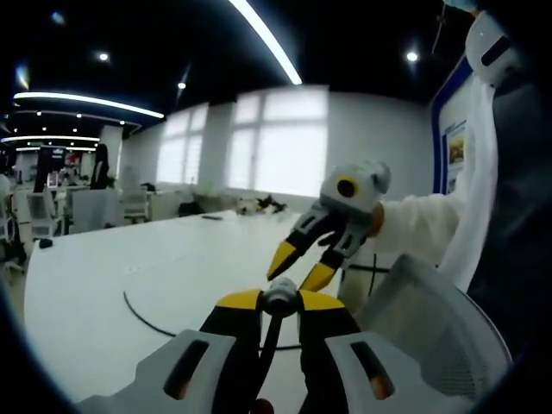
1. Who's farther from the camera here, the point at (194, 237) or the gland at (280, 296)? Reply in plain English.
That's the point at (194, 237).
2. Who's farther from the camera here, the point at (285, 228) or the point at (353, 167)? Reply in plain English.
That's the point at (285, 228).
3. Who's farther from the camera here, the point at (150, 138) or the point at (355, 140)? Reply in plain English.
That's the point at (150, 138).
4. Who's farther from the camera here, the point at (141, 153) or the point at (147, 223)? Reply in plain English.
That's the point at (141, 153).
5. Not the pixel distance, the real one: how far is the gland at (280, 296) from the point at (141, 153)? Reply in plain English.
About 530.2 cm apart.
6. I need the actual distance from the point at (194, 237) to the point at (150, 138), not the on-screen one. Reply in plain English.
421.8 cm
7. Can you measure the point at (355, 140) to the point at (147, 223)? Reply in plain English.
That's roughly 237.0 cm.
